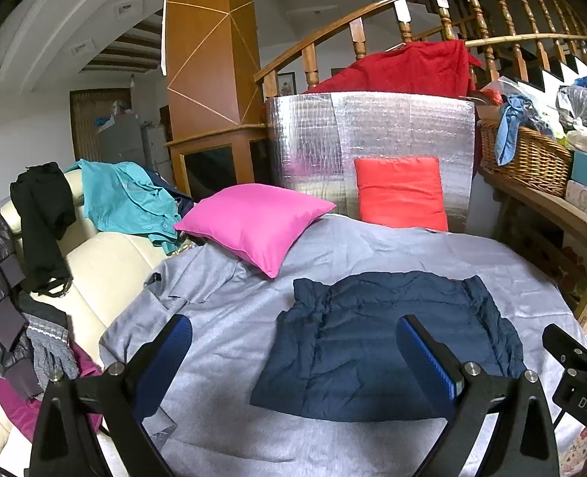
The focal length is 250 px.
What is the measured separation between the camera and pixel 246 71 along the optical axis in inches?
37.54

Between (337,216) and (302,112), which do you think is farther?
(302,112)

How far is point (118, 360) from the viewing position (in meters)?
0.39

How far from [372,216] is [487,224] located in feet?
2.44

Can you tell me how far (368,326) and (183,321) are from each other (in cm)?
35.3

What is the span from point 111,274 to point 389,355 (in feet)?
2.27

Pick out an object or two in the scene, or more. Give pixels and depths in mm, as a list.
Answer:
- navy padded jacket [380, 344]: 346 mm
- cream sofa [104, 260]: 544 mm
- orange pillow [400, 192]: 969 mm
- pink pillow [252, 224]: 680 mm
- grey cloth-covered table [220, 332]: 498 mm
- silver foil panel [372, 132]: 1026 mm

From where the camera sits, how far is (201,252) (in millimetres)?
731

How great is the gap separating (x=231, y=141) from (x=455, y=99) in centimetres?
104.0

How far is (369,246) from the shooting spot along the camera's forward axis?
0.80 meters

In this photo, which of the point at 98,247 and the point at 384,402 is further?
the point at 98,247

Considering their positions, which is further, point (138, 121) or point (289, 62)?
point (138, 121)

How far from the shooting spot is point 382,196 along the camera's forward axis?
990mm

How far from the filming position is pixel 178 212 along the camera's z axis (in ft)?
2.82

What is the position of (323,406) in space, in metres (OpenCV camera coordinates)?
(0.043, 0.236, 0.285)

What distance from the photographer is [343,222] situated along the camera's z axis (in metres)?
0.86

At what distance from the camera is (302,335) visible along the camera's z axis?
0.39m

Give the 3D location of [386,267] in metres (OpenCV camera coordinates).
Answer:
(0.273, 0.084, 0.681)
